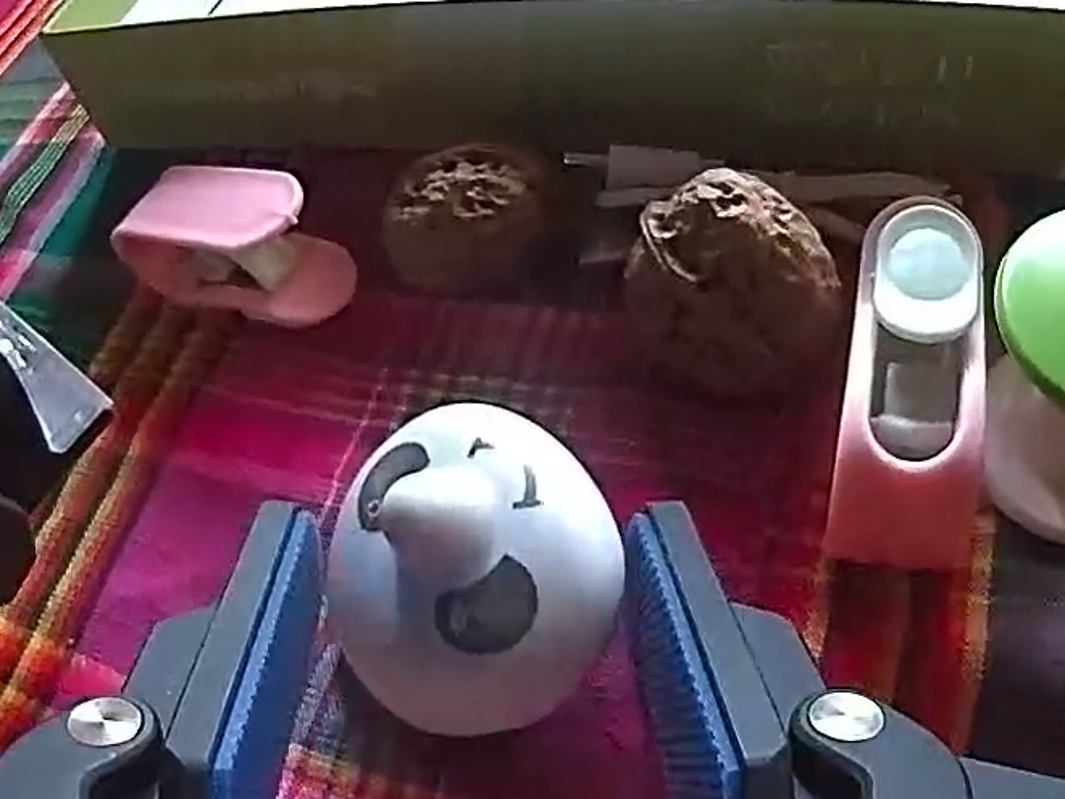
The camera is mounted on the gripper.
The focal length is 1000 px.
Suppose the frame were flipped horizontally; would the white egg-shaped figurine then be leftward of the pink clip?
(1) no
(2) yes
2
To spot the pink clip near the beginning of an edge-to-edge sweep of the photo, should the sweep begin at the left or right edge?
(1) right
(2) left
2
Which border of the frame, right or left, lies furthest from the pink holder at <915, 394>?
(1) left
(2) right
1
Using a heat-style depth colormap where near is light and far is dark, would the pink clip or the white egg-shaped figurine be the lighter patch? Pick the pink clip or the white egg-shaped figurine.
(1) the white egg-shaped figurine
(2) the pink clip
1
